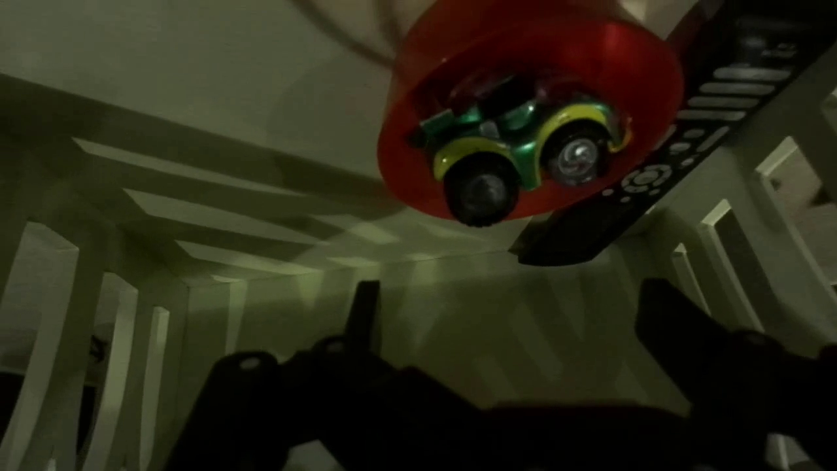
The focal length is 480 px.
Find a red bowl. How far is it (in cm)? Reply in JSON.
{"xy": [472, 34], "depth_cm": 14.9}
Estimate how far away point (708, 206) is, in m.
0.314
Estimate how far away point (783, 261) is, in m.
0.266
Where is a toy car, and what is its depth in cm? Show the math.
Location: (524, 131)
Edges: (443, 185), (600, 100)
Apparent span = sqrt((600 - 443)**2 + (185 - 100)**2) = 179 px
Physical span ~ 6.6 cm
Distance = focal length * physical span / apparent span = 480 * 6.6 / 179 = 17.7 cm
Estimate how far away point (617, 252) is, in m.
0.393
